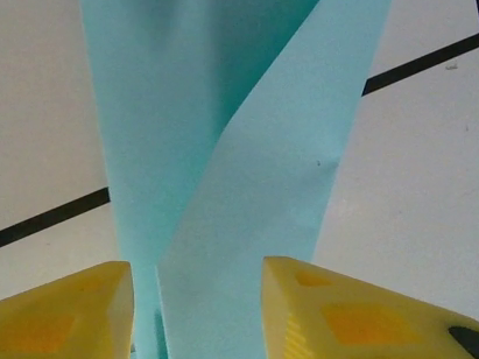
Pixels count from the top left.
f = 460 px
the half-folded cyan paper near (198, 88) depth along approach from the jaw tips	4 centimeters.
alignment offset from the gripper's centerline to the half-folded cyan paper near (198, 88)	Right 0 centimeters, up 3 centimeters.
